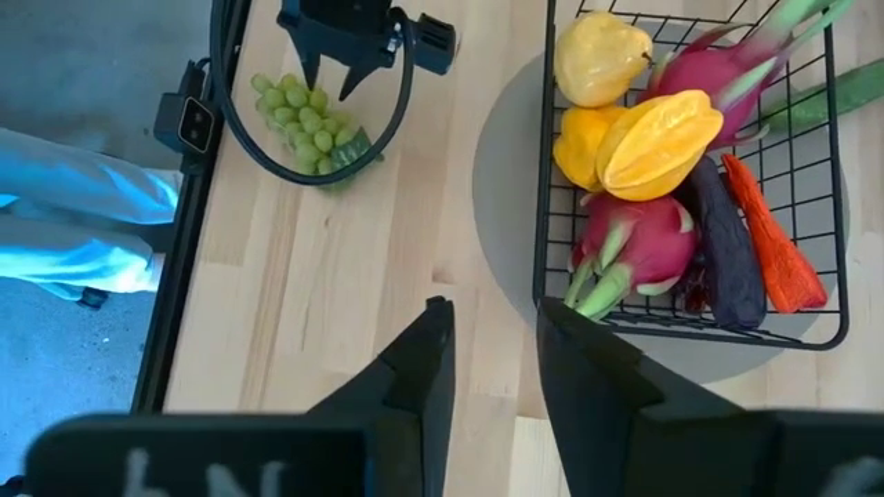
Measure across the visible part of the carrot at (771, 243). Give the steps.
Real span ≈ 14.1 cm
Edge pixels: (727, 155), (803, 308)
Span in pixels = √((803 - 727)² + (308 - 155)²) = 171 px
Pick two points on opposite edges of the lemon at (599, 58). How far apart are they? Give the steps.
Real span ≈ 7.6 cm
Edge pixels: (567, 26), (628, 88)
Span in pixels = √((628 - 567)² + (88 - 26)²) = 87 px
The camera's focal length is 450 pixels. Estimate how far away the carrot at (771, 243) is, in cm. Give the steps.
Depth = focal length × real span / span in pixels = 450 × 14.1 / 171 = 37.1 cm
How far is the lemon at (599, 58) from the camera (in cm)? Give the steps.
Depth = focal length × real span / span in pixels = 450 × 7.6 / 87 = 39.3 cm
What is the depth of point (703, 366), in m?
0.43
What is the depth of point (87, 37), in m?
1.34
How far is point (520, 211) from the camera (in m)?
0.45
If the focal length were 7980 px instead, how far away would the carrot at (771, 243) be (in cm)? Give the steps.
Depth = focal length × real span / span in pixels = 7980 × 14.1 / 171 = 658.0 cm
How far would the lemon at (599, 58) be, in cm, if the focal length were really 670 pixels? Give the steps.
Depth = focal length × real span / span in pixels = 670 × 7.6 / 87 = 58.5 cm
